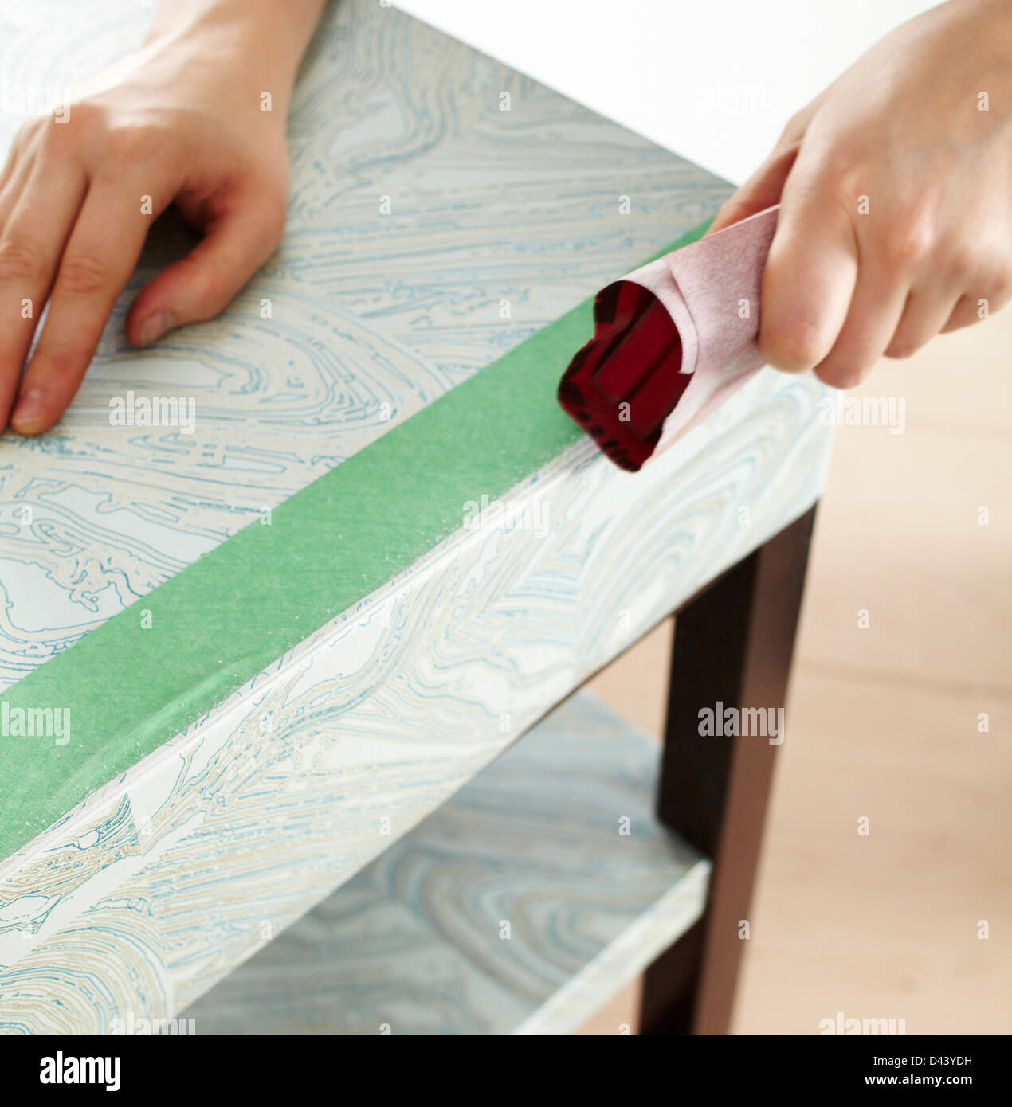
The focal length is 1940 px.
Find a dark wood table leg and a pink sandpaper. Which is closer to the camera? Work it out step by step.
Dark wood table leg: pixel (722, 768), depth ≈ 78.9 cm
Pink sandpaper: pixel (670, 342), depth ≈ 55.2 cm
Depths: 55.2 < 78.9
Answer: pink sandpaper
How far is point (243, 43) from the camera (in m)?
0.668
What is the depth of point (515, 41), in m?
1.078
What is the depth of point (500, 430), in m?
0.579
